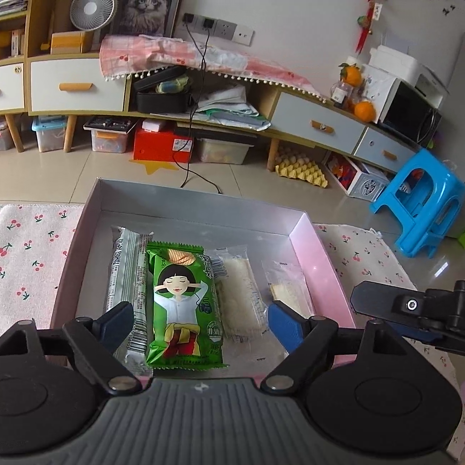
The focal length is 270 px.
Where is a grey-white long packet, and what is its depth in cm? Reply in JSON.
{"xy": [128, 279], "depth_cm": 20.1}
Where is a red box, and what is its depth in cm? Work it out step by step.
Position in the image: (164, 142)
Edge pixels: (133, 144), (192, 147)
Apparent span = √((192 - 133)² + (147 - 144)²) = 59 px
Real span ≈ 22.3 cm
Distance = focal length × real span / apparent span = 270 × 22.3 / 59 = 102.1 cm
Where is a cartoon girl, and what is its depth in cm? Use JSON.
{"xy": [185, 304], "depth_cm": 18.1}
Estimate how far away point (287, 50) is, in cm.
92.9
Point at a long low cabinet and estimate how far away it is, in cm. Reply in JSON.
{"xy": [77, 89], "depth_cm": 72.6}
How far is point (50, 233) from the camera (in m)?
0.251
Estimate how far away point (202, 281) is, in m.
0.203
